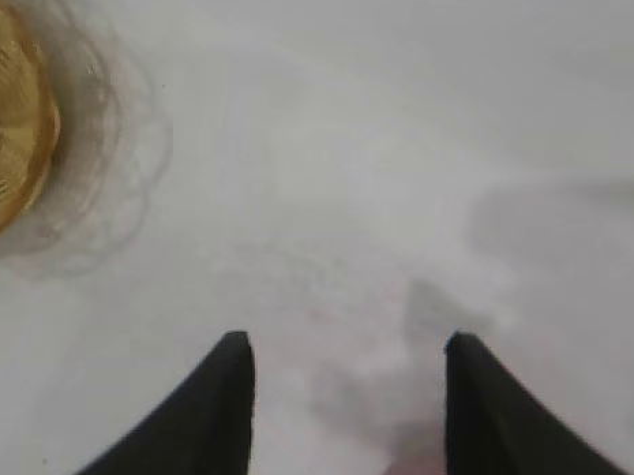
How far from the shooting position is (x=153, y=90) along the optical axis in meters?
0.32

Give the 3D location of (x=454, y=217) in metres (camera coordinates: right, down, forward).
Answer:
(0.053, -0.008, 0.267)

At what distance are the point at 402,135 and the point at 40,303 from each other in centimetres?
18.0

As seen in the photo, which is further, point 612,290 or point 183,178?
point 183,178

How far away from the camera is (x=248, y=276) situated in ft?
0.96

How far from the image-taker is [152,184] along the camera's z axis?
0.31 meters

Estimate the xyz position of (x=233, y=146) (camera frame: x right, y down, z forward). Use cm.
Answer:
(-3.6, -3.9, 30.3)

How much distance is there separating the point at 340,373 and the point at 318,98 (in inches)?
4.49

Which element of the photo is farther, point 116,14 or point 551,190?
point 116,14

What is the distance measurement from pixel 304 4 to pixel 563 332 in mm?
174

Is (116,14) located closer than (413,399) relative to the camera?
No

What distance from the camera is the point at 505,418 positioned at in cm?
9.2

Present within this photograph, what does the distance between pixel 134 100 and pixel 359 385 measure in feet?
0.54

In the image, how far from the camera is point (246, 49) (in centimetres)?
31.1

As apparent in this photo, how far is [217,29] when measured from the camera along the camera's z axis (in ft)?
1.04

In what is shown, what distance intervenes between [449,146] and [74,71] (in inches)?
7.21

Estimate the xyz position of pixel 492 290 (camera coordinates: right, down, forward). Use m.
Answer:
(0.066, 0.020, 0.259)

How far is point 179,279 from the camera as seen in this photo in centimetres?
30.2

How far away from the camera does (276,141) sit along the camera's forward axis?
0.30 meters

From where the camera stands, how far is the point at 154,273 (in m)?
0.31

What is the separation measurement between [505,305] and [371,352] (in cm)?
5.5
